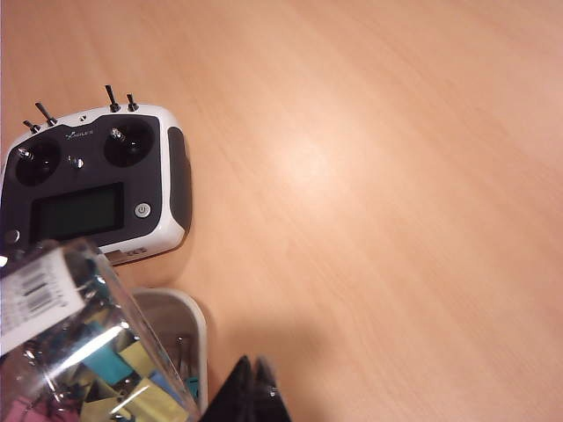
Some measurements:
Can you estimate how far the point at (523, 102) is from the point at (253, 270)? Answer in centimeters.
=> 29.5 centimeters
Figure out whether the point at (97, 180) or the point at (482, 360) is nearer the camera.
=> the point at (482, 360)
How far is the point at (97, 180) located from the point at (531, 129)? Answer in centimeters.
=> 38.8 centimeters
